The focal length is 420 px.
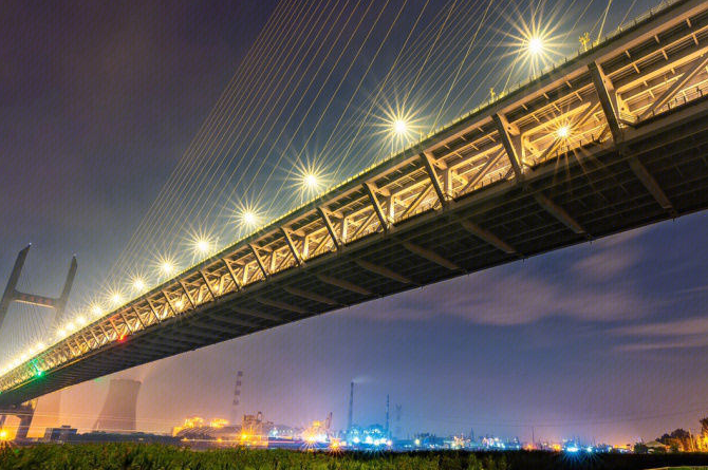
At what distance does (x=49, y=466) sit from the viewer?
25.5 feet

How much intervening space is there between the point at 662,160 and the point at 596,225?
6573 millimetres

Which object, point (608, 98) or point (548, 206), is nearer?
point (608, 98)

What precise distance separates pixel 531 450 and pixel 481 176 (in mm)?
13838

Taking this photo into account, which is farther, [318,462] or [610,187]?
[610,187]

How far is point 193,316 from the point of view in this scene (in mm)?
44934

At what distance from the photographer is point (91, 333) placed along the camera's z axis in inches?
2466

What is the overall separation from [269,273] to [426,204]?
16152 millimetres

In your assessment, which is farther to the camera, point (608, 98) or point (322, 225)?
point (322, 225)

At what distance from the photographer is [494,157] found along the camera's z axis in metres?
20.8

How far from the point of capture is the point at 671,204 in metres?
19.0

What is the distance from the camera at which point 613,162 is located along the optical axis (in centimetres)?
1599

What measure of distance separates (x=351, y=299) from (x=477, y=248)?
14.8m

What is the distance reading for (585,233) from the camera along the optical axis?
22.3 metres

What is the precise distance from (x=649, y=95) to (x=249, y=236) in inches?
1088

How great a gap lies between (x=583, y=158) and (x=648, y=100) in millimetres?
3803

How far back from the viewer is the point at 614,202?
19807 millimetres

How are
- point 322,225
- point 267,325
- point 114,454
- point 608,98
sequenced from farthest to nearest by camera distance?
point 267,325, point 322,225, point 608,98, point 114,454

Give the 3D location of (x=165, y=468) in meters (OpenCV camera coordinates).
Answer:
(-3.46, 4.45, 8.33)

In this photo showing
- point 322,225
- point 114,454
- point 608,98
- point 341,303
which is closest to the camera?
point 114,454

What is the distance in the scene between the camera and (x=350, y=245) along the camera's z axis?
27.0m

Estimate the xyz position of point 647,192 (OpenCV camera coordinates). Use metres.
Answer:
(14.28, -2.05, 18.84)

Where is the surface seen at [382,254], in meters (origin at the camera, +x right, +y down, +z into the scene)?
(2.10, 1.32, 27.65)
